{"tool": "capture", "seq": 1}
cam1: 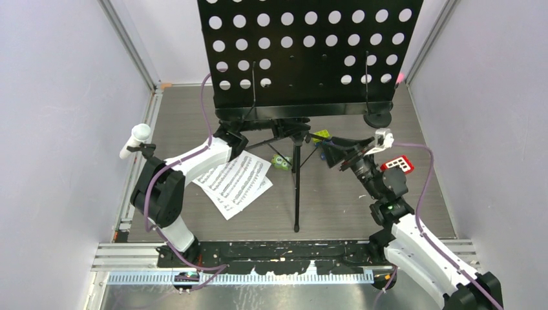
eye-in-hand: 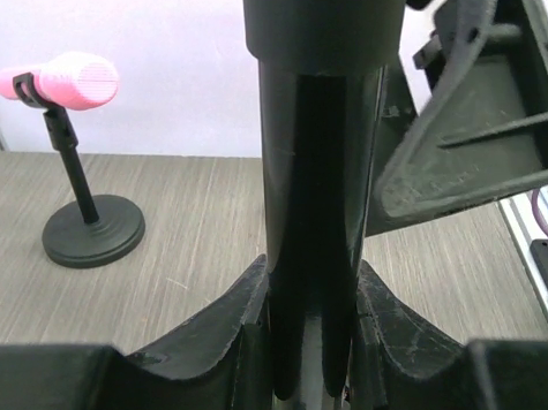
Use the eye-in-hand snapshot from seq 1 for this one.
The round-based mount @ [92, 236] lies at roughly 58.0 centimeters from the camera.
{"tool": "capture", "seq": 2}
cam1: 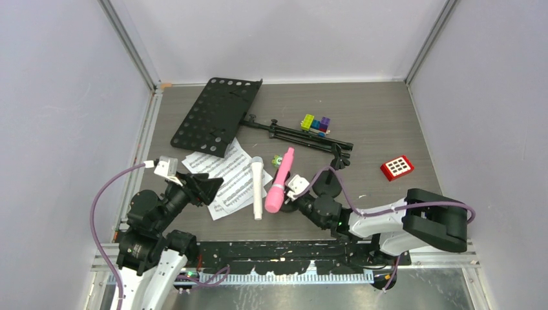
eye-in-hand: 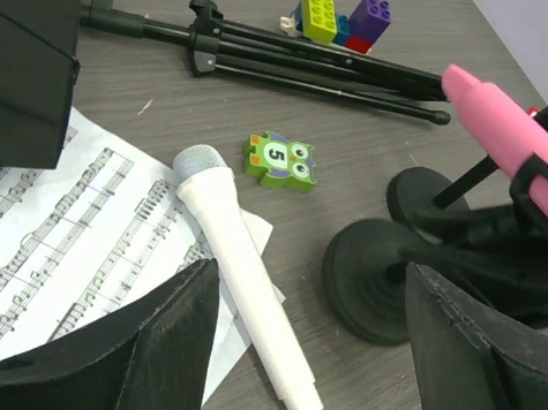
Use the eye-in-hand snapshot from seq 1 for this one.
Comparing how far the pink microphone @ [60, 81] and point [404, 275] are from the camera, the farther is point [404, 275].
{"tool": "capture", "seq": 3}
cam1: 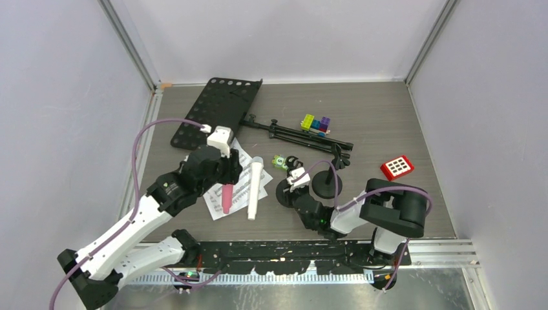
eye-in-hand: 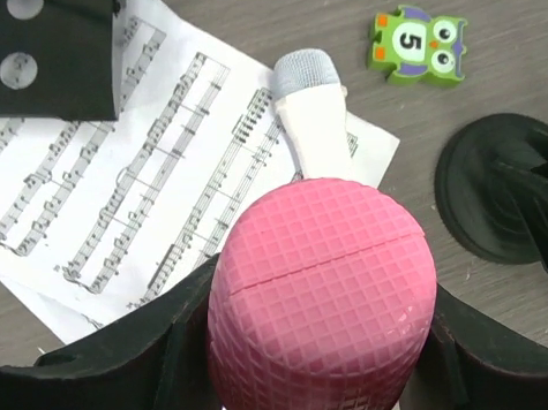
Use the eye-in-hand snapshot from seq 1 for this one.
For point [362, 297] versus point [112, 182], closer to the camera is point [362, 297].
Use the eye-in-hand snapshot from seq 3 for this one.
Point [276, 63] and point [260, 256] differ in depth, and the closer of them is point [260, 256].
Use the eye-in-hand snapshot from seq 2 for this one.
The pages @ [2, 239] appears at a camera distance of 36.2 centimeters.
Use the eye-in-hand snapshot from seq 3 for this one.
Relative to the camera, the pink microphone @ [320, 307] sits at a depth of 7.9 centimeters.
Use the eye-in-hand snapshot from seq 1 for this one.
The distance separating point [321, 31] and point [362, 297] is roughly 5.8 centimeters.
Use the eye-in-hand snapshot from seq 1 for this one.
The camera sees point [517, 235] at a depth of 58.0 centimeters.
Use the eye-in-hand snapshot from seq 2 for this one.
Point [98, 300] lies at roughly 36.8 centimeters from the camera.
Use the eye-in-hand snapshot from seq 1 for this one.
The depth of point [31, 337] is 49.6 centimeters.
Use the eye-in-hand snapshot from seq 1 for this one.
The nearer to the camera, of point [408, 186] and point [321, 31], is point [321, 31].
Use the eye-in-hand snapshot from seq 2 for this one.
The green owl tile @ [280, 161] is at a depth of 47.7 centimeters.
